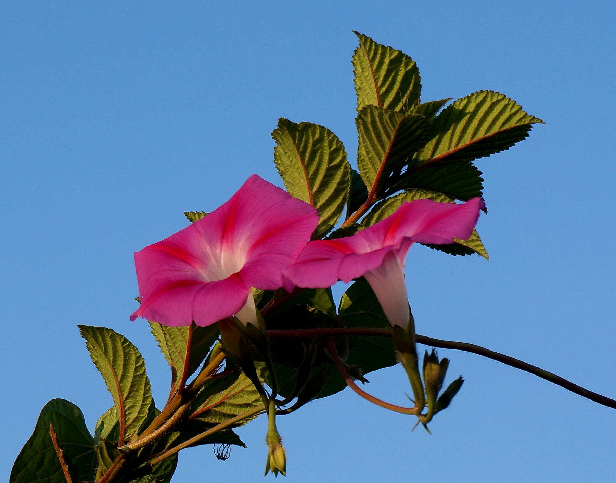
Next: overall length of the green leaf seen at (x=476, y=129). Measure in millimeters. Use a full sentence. From one end to the other, the green leaf seen at (x=476, y=129) is roughly 41 mm.
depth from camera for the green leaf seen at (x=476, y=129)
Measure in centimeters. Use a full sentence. The depth of the green leaf seen at (x=476, y=129) is 34.9 cm.
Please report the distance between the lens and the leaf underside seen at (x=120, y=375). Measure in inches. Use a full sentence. The camera is separated from the leaf underside seen at (x=120, y=375) by 13.6 in.
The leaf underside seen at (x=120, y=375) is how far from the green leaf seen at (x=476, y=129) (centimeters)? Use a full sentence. The Euclidean distance from the green leaf seen at (x=476, y=129) to the leaf underside seen at (x=120, y=375) measures 14.0 cm.
